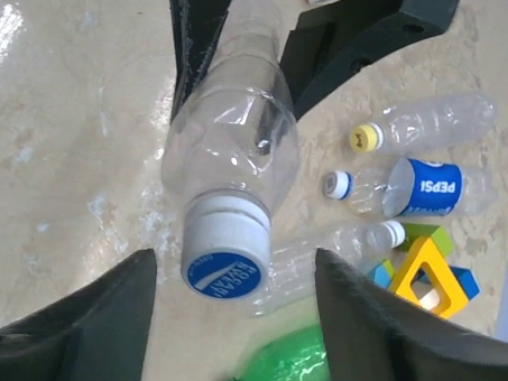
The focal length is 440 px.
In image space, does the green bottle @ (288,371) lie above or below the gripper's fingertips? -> below
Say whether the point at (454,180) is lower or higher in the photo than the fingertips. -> higher
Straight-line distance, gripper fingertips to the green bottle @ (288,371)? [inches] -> 11.1
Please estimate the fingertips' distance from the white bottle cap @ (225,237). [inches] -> 0.5
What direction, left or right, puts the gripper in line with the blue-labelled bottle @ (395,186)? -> right
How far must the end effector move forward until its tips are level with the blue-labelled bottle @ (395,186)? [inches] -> 9.7
